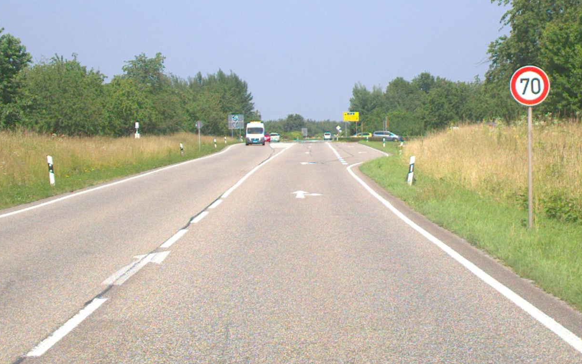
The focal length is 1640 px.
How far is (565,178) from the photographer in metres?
30.9

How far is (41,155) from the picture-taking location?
183ft

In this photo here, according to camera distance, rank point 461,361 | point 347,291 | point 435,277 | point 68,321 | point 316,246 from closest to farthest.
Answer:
1. point 461,361
2. point 68,321
3. point 347,291
4. point 435,277
5. point 316,246

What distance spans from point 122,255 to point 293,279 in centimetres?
425

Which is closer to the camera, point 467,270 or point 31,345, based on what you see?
point 31,345

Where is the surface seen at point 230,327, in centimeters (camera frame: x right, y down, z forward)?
(-49, 119, 1350)

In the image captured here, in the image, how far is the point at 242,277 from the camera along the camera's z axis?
1819 centimetres

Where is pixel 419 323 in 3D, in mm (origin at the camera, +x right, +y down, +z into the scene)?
(1060, 1157, 13562)

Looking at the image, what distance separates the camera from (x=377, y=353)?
38.5ft

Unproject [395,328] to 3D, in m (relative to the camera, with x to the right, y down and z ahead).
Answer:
(0.84, 1.18, 13.29)

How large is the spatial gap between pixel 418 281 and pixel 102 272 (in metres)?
3.71

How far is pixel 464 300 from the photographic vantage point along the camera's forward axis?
15479mm

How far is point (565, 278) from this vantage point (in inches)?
657

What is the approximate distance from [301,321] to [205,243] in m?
10.1

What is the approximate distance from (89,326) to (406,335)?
2679mm

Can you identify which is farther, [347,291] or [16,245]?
[16,245]

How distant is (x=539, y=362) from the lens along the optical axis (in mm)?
11249

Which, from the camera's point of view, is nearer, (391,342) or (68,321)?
(391,342)

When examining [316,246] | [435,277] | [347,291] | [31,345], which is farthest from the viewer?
[316,246]

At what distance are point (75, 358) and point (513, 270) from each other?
818 centimetres

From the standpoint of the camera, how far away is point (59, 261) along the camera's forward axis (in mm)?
20377

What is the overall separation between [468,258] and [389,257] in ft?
3.27

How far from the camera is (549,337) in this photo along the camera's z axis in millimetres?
12537
